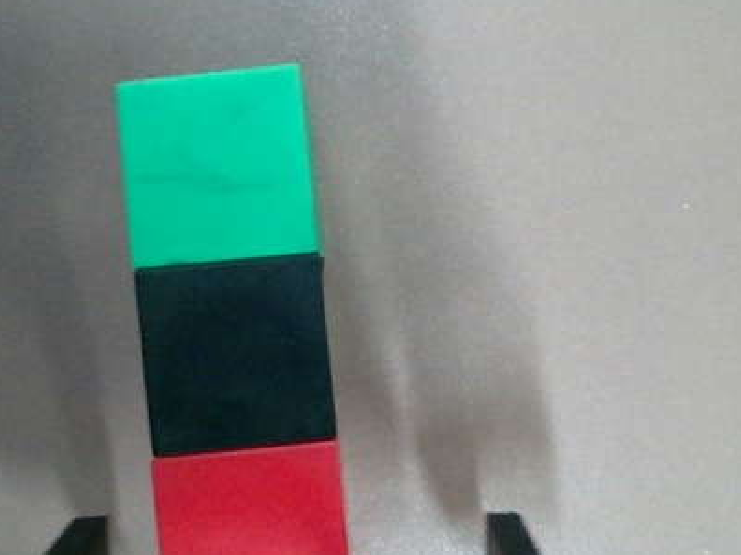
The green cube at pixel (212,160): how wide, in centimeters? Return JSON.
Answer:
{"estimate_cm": 3.4}
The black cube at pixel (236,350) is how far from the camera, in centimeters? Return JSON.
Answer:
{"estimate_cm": 13.0}
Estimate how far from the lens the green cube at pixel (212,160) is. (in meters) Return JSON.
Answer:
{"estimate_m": 0.131}
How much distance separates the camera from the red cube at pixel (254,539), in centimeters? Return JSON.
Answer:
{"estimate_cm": 12.8}
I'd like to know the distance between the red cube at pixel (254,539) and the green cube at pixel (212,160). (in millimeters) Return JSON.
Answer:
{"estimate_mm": 69}
